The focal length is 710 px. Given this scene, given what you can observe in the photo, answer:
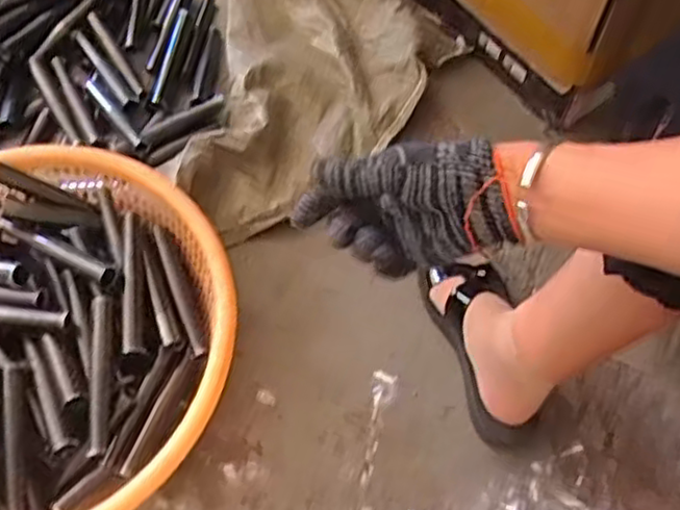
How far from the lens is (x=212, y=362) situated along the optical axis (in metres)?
0.680

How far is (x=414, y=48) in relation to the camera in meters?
0.905

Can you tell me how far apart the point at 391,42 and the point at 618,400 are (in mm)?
515

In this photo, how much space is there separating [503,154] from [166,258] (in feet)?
1.370

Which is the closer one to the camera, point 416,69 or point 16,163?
point 16,163

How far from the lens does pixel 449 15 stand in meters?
0.951

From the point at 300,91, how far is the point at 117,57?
24.5cm

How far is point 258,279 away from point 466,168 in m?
0.417

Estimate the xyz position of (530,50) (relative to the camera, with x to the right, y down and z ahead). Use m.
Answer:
(0.228, -0.245, 0.852)

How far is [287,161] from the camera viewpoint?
2.853ft

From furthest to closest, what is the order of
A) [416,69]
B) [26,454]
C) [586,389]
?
1. [416,69]
2. [586,389]
3. [26,454]

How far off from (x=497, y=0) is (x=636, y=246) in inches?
21.14

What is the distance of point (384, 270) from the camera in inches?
19.53

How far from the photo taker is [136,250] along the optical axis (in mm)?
720

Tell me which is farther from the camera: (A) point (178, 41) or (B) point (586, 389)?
(A) point (178, 41)

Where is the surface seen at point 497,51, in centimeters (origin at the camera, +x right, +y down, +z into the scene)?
(20.1, -26.0, 90.9)

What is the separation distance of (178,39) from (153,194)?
272 millimetres

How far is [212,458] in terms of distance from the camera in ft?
2.408

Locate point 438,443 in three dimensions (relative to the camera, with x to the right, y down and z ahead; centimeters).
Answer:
(10.2, 19.6, 73.7)

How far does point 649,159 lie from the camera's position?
383 mm

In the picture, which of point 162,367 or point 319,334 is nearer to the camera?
point 162,367

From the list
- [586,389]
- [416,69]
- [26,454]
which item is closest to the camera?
[26,454]

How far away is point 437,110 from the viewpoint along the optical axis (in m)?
0.917
